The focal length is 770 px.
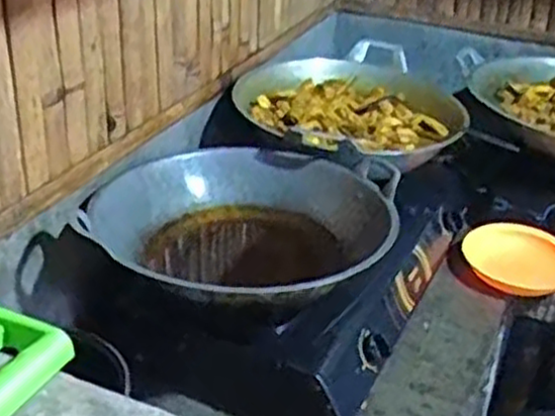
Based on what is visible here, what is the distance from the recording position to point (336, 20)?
198.0cm

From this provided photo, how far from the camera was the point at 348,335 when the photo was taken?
1.111 metres

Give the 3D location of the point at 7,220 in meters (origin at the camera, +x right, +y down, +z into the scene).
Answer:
(-0.345, 0.016, 1.005)

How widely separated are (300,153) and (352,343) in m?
0.345

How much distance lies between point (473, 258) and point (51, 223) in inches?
29.97

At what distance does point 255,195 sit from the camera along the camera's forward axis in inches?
50.46

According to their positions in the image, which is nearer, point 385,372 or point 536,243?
point 385,372

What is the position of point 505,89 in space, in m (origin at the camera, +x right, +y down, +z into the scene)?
(0.493, -0.256, 1.645)

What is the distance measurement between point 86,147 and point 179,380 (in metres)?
0.361

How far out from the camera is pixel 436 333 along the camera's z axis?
126.8 centimetres

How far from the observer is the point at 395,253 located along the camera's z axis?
1266mm

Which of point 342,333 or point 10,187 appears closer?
point 10,187

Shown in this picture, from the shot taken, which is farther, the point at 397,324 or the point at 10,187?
the point at 397,324

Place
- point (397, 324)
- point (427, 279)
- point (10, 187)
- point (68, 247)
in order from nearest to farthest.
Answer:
point (10, 187)
point (68, 247)
point (397, 324)
point (427, 279)

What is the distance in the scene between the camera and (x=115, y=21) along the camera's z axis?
1.124m

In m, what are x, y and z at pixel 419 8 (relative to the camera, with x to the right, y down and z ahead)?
(0.375, -0.529, 2.032)

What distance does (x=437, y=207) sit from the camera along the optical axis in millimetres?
1471

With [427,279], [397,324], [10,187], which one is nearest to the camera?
[10,187]

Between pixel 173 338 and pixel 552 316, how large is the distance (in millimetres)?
750

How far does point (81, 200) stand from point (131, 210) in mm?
74

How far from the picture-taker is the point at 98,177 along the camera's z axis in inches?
45.46

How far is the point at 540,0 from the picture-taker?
1808 millimetres

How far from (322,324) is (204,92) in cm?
56.2
